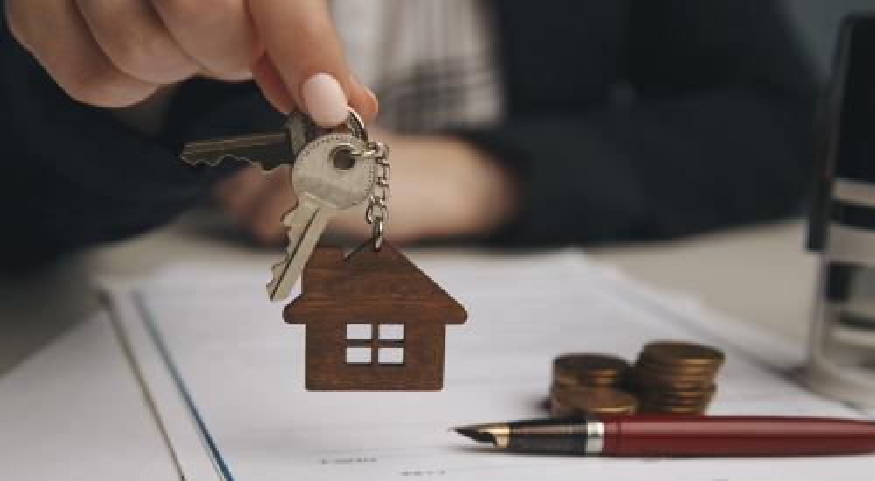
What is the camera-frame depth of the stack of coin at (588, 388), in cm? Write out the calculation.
Edge pixels: (548, 402), (638, 402)
Physical size across the line of sight: about 3.8 cm
Apparent size = 638 - 548 = 90 px
Focal length: about 1070 px
Depth = focal length * physical size / apparent size = 1070 * 3.8 / 90 = 45.2 cm
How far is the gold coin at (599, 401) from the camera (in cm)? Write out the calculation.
Edge pixels: (549, 403), (638, 400)
Physical size across the line of sight: about 3.6 cm
Apparent size = sqrt((638 - 549)^2 + (403 - 400)^2) = 89 px
Depth = focal length * physical size / apparent size = 1070 * 3.6 / 89 = 43.3 cm
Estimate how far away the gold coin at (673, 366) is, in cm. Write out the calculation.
Edge pixels: (634, 366), (720, 366)
Physical size across the line of sight: about 3.6 cm
Apparent size = 720 - 634 = 86 px
Depth = focal length * physical size / apparent size = 1070 * 3.6 / 86 = 44.8 cm
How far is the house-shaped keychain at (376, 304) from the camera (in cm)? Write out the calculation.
Edge pixels: (282, 316), (468, 316)
Physical size across the line of sight: about 6.6 cm
Apparent size = 468 - 282 = 186 px
Depth = focal length * physical size / apparent size = 1070 * 6.6 / 186 = 38.0 cm
